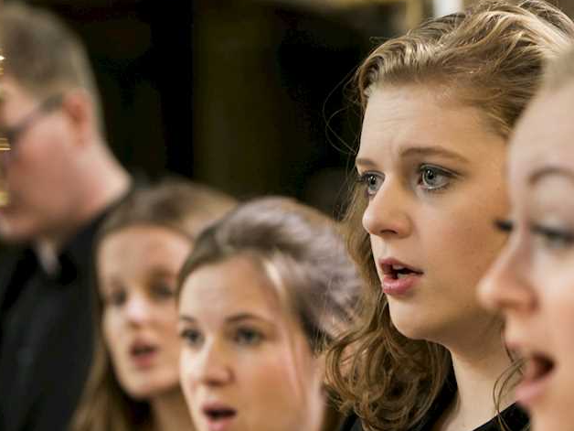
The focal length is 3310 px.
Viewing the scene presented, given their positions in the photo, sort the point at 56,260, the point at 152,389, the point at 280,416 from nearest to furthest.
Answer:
the point at 280,416 < the point at 152,389 < the point at 56,260

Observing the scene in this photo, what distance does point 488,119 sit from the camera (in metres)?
4.29

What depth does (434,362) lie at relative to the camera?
4.64 metres

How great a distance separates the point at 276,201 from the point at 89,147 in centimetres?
340

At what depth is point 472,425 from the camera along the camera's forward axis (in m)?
4.34

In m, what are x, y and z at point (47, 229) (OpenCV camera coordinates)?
(-0.70, 0.04, 9.65)

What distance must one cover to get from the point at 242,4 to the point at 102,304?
12.9 m

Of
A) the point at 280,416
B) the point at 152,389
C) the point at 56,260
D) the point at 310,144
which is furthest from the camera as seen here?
the point at 310,144

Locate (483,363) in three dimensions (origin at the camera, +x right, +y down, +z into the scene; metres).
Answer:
(0.26, 0.19, 4.31)

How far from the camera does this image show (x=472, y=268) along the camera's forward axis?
4.17 meters

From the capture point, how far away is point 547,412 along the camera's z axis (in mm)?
2742

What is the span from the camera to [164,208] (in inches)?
289

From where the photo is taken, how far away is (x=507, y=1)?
15.7 ft

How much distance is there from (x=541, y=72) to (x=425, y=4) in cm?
468

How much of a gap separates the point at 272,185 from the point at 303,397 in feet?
47.7

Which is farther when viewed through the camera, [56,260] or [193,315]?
[56,260]

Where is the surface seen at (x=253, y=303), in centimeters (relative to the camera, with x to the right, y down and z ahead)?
(-6, 15, 578)

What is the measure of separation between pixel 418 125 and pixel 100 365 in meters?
3.15

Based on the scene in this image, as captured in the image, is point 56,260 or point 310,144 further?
point 310,144

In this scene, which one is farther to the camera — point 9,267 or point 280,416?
point 9,267

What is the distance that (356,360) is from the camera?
15.7 ft

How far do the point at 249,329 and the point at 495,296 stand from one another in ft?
9.91

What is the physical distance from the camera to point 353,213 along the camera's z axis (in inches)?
193
